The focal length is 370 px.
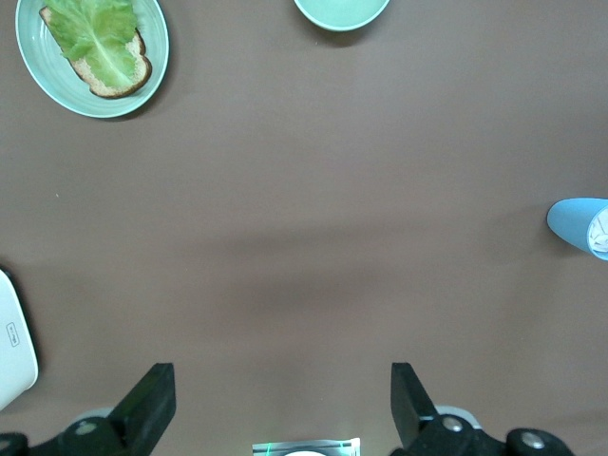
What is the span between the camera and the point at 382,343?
612 mm

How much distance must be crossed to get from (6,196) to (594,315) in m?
0.950

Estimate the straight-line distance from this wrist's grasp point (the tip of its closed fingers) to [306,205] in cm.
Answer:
40.6

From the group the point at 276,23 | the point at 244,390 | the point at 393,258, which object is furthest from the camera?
the point at 244,390

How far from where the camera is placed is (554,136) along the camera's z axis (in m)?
0.533

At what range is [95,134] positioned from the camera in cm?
53.3

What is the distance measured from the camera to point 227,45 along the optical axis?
0.504 m

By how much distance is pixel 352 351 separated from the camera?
61.6 centimetres

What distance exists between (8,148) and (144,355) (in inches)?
14.96

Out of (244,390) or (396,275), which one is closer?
(396,275)

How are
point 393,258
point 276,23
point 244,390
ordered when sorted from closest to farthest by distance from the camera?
point 276,23
point 393,258
point 244,390

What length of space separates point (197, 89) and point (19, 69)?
0.249 meters

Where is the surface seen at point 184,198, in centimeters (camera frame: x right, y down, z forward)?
(-18.4, -5.1, 55.5)

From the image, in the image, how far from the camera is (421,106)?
0.523 meters

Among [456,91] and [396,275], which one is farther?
[396,275]

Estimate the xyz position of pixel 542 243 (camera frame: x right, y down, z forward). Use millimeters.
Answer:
(369, 18, 571)

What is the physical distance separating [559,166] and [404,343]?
36.1cm

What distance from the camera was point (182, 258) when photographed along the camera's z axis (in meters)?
0.578

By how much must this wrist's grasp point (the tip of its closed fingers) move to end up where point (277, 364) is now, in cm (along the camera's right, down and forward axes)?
(-3.9, 16.1, 45.7)

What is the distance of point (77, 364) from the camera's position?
623 mm

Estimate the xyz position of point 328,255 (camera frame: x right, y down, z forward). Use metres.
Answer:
(0.033, 0.036, 0.575)

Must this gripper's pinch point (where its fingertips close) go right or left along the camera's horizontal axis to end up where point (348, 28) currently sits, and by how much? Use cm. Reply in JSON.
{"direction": "right", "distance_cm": 6.3}

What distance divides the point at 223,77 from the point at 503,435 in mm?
758

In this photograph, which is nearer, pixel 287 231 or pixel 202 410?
pixel 287 231

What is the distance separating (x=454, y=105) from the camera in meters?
0.523

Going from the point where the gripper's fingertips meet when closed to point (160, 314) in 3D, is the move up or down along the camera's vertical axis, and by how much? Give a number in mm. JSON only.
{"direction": "down", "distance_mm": 73}

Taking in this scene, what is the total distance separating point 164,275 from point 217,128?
0.245m
